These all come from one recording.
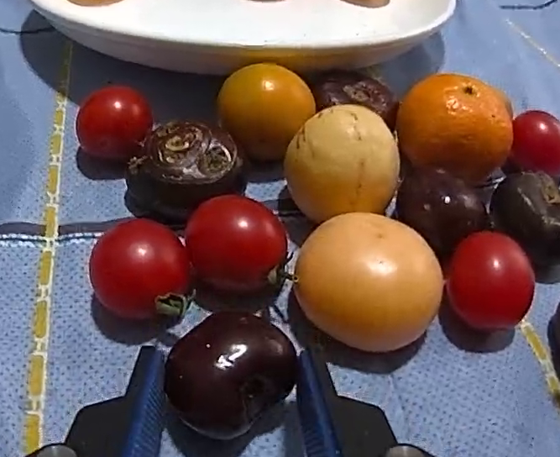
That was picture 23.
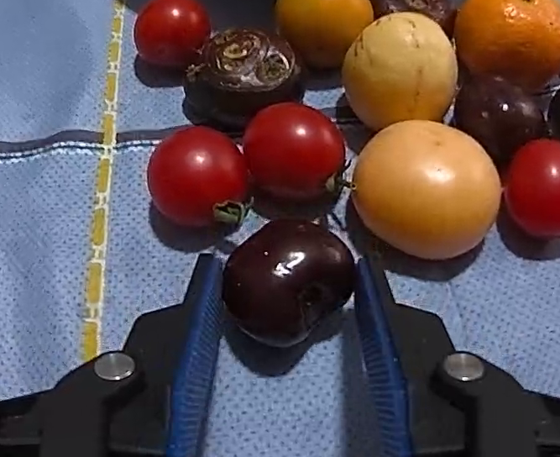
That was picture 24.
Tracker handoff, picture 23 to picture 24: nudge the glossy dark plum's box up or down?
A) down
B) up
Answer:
B
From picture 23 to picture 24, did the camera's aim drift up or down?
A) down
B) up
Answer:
A
